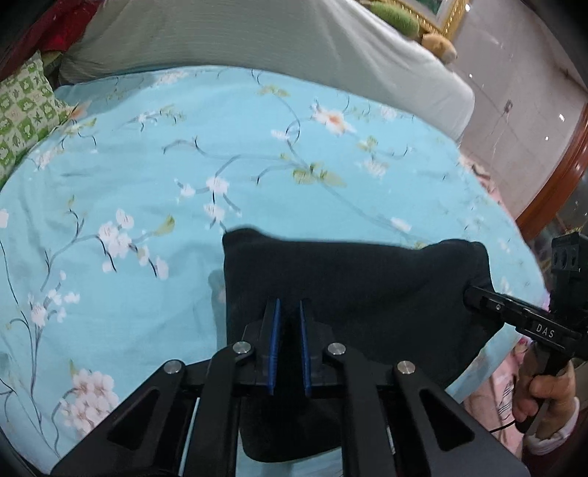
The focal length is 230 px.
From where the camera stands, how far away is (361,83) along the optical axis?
1.808 feet

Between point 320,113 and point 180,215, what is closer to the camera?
point 180,215

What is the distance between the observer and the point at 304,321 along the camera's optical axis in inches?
3.64

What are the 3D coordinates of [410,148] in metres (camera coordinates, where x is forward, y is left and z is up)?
(0.497, -0.317, 0.268)

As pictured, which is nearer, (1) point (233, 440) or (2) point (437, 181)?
(1) point (233, 440)

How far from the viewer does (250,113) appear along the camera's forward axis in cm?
36.5

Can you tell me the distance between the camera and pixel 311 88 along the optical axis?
474mm

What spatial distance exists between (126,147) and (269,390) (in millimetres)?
375

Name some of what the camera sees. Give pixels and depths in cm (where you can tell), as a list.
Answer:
- white bolster (257, 40)
- dark pants (352, 286): 14.4 cm
- light blue flowered bedsheet (183, 165): 27.0 cm
- green patterned pillow (22, 109)

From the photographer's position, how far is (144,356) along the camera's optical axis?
5.67 inches

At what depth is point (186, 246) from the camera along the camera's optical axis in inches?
8.34

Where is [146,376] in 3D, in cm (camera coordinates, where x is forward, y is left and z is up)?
(13.5, 11.7, -10.3)

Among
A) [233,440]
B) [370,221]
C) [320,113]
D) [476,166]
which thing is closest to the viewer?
[233,440]

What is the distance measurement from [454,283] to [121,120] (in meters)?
0.535

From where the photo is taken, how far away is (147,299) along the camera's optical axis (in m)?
0.171

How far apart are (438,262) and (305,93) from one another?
1.642 feet

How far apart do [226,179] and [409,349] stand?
0.887 ft

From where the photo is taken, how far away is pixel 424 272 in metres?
0.154
